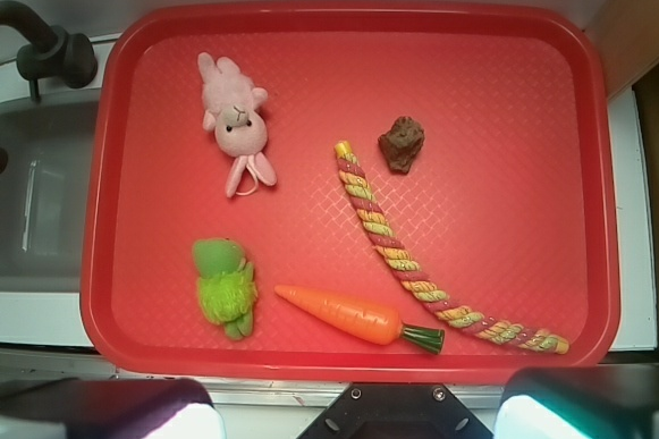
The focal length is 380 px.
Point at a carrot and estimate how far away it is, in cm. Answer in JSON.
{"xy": [352, 315], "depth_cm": 28.6}
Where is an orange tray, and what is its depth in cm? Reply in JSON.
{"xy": [568, 161], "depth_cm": 30.1}
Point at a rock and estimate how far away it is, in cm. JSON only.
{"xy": [403, 143], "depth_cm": 28.8}
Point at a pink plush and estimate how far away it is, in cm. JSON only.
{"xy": [237, 123], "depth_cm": 28.6}
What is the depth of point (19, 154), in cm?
33.4
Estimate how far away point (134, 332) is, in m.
0.311
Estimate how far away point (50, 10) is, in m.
0.312
